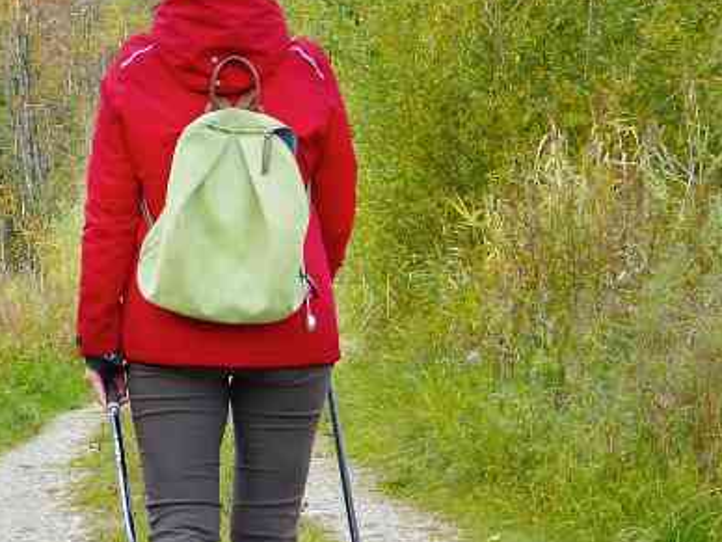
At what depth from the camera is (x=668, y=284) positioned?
8.86 m

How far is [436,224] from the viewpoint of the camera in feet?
54.7

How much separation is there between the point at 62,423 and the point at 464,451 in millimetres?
6758

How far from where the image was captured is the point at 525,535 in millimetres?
8634

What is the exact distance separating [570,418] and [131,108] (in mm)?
5857

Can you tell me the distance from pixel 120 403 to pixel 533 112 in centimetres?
1178

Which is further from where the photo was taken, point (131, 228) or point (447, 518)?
point (447, 518)

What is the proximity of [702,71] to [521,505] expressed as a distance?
26.6 ft

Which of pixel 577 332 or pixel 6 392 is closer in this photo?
pixel 577 332

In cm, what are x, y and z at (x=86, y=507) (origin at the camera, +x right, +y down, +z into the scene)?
(-173, 149, 1011)

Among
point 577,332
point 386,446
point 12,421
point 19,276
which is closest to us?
point 577,332

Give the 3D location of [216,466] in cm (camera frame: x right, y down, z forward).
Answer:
(-36, 48, 399)

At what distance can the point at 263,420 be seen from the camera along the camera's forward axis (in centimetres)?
393

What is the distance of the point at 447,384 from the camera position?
11712 mm

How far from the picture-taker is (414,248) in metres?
17.0

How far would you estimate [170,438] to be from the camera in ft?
12.6

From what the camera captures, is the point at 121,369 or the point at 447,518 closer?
the point at 121,369

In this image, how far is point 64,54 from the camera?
95.9 feet

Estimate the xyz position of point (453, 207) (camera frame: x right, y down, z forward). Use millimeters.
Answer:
(904, -627, 16062)

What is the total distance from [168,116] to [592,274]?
22.0 ft

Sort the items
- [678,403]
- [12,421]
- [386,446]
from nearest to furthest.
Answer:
[678,403], [386,446], [12,421]

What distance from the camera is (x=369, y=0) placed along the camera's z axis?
17.8 metres

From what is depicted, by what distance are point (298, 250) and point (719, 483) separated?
4.45 m
